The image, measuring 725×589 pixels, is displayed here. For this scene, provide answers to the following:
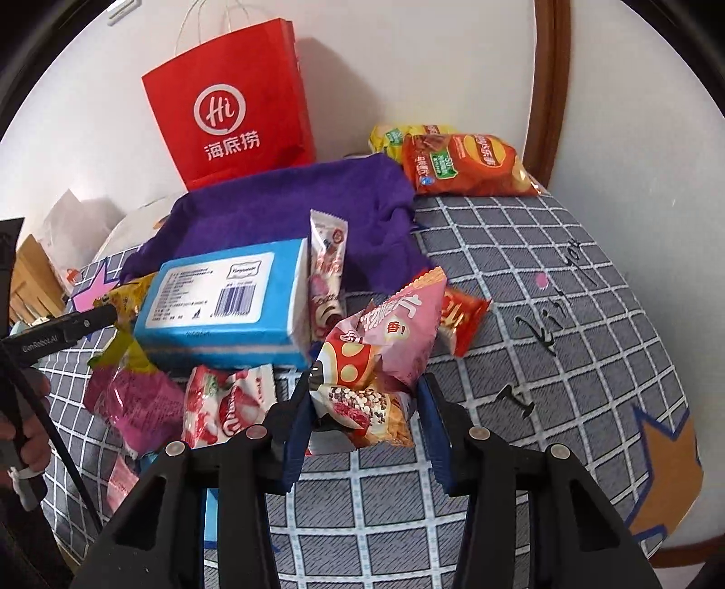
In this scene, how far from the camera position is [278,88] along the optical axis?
10.87 inches

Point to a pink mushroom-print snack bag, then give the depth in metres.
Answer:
[390,335], 0.111 metres

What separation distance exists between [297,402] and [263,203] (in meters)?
0.347

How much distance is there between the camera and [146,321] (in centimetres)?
17.6

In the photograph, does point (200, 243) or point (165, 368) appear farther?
point (200, 243)

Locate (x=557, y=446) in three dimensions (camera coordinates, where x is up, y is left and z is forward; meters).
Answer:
(-0.042, -0.057, 0.062)

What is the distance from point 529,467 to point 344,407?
0.216 ft

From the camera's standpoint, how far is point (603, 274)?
0.242 meters

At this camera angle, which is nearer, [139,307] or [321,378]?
[321,378]

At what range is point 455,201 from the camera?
330 mm

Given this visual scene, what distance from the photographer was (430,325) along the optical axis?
0.118 meters

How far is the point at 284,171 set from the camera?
1.176 feet

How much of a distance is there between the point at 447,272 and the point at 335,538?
0.237 metres

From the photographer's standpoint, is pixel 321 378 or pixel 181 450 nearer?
pixel 181 450

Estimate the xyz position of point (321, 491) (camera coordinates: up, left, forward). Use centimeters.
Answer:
(-11.7, 3.0, 14.7)

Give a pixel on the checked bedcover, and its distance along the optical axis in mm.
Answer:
(567, 363), 184 mm

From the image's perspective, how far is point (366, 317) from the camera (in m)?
0.122

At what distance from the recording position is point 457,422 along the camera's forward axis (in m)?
0.081

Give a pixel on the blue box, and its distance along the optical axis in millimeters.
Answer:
[218,299], 180 millimeters

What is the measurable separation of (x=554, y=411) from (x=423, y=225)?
0.760 feet
